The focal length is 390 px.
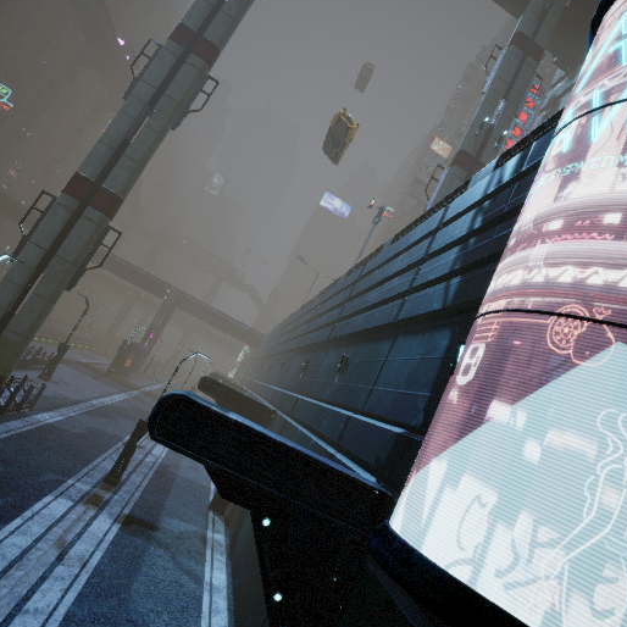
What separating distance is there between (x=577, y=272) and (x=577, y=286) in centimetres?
20

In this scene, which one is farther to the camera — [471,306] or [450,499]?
[471,306]

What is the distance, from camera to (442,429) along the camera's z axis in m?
5.81

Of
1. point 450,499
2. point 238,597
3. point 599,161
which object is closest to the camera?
point 450,499

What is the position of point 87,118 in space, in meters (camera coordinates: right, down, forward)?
(-39.30, -33.55, 69.24)

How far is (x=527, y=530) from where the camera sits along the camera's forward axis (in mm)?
3480

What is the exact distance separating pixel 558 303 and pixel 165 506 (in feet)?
48.1

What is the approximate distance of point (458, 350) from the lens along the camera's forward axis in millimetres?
6366

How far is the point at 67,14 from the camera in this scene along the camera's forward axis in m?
62.3

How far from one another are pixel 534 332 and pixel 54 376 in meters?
29.6

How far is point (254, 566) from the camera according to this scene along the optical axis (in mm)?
10155

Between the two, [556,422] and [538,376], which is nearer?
[556,422]

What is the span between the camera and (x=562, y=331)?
4.69 meters

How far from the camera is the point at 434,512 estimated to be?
5001 mm

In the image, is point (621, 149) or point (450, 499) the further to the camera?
point (621, 149)

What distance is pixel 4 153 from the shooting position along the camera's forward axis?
5553cm

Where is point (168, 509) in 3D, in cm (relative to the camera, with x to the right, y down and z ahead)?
(-541, 735, 1418)

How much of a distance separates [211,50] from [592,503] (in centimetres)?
2295

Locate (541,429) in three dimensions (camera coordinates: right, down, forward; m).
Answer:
(2.47, 1.28, 4.21)

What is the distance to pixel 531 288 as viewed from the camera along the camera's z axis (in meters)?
5.40

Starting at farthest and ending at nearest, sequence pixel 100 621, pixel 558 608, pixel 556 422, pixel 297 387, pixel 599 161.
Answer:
pixel 297 387, pixel 100 621, pixel 599 161, pixel 556 422, pixel 558 608

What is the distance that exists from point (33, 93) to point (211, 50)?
64869mm

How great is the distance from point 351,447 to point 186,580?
6624 mm
